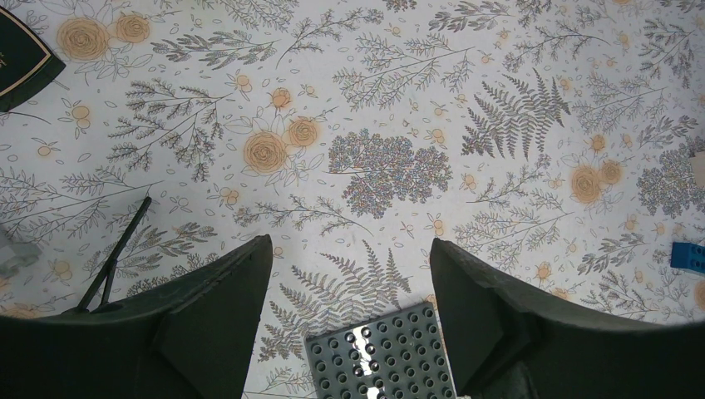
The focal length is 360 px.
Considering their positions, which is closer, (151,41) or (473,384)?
(473,384)

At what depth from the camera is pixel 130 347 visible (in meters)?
0.058

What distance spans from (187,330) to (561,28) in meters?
0.515

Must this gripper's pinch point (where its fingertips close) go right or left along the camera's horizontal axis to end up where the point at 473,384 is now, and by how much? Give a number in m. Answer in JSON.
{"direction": "right", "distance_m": 0.034}

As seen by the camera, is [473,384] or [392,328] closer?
[473,384]

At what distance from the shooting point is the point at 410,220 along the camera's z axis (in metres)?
0.364

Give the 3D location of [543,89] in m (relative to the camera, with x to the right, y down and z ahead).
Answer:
(0.222, -0.134, 0.416)

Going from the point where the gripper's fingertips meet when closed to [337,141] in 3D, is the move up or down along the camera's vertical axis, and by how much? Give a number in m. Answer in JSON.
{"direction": "up", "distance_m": 0.080}

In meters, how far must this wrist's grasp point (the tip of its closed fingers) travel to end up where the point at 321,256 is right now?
0.196

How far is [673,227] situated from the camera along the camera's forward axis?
444mm

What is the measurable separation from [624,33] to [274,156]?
470 millimetres

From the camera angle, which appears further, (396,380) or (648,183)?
(648,183)

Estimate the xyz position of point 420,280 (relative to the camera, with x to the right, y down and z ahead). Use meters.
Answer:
(0.067, 0.078, 0.361)

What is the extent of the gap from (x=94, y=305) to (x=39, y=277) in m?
0.047

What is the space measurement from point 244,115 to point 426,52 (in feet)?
0.671

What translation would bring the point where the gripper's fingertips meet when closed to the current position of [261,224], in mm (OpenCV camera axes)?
(-83, 1, 181)

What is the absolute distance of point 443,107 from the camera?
384 millimetres

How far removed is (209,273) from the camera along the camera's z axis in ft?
0.329

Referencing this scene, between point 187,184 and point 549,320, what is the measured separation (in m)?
0.316

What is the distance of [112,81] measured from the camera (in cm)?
31.1

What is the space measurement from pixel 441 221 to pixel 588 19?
1.074 feet

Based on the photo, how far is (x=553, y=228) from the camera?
0.402m

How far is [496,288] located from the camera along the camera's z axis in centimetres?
9.0

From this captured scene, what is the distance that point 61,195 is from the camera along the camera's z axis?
0.295 meters

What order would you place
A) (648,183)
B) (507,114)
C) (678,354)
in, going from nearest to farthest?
1. (678,354)
2. (507,114)
3. (648,183)

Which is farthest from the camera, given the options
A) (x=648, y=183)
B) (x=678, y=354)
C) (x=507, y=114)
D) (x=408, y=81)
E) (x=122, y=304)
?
(x=648, y=183)

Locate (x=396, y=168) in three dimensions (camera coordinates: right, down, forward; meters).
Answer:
(0.044, -0.036, 0.365)
